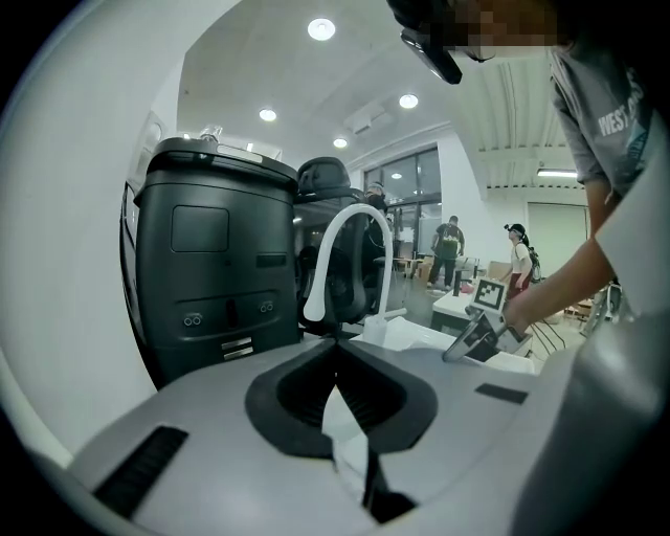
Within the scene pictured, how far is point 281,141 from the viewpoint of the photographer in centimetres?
483.4

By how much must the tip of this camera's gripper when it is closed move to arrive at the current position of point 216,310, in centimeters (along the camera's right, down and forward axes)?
(-35.5, 8.1, 27.8)

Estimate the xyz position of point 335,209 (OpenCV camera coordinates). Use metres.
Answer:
(0.002, -0.243, 0.681)

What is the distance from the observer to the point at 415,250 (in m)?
5.117

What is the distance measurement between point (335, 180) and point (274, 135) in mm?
5990

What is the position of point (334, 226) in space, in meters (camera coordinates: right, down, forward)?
(-0.001, -0.051, 0.210)

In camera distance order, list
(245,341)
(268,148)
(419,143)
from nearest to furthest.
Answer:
(245,341) → (419,143) → (268,148)

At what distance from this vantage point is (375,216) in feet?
0.914

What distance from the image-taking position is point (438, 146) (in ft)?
12.040

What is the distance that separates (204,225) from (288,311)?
417 millimetres

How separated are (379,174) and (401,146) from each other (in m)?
1.551

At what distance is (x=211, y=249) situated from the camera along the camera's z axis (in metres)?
0.371

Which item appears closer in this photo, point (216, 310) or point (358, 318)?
point (216, 310)

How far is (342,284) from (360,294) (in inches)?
4.25

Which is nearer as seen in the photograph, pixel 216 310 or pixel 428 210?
pixel 216 310

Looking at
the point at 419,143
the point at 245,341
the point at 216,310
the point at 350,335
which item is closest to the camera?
the point at 216,310

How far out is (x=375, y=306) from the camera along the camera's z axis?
95.1 cm

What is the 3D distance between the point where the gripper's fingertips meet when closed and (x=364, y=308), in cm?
71.4

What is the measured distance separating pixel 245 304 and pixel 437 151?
6381mm

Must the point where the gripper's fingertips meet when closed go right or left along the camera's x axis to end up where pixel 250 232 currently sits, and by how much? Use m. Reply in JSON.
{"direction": "left", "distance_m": 0.268}

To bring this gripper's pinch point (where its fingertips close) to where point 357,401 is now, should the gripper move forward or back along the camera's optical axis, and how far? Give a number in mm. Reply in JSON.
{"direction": "back", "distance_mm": 29}

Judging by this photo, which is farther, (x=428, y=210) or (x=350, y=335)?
(x=428, y=210)

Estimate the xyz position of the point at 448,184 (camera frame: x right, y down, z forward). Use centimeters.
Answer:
(330.4, -232.5, 372.9)

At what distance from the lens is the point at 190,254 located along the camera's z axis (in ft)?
1.090

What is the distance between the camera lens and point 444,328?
74.1cm

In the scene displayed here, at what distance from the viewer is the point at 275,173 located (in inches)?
17.15

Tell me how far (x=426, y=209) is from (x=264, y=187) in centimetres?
561.4
